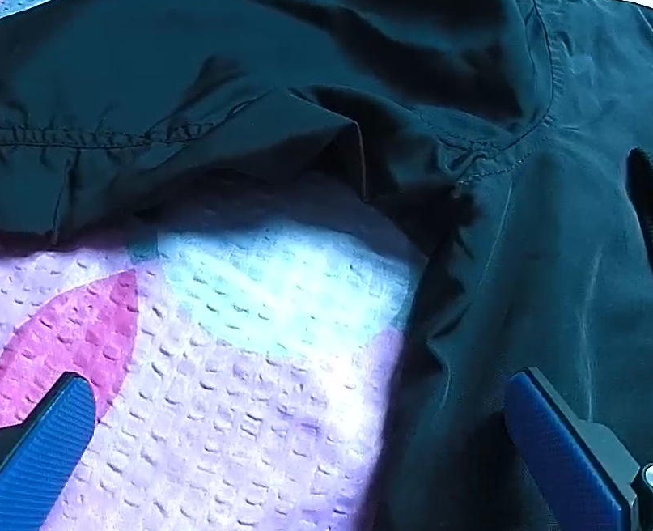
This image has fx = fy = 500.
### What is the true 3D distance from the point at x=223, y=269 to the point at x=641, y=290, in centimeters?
Roughly 14.6 centimeters

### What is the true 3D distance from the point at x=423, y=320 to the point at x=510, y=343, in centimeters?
Roughly 2.6 centimeters

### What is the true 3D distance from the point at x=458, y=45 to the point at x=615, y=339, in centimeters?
Roughly 14.3 centimeters

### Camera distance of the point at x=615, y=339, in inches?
Roughly 5.7 inches

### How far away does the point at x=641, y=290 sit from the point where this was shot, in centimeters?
Roughly 15.5 centimeters

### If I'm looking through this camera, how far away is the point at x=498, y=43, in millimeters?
Roughly 201 millimeters

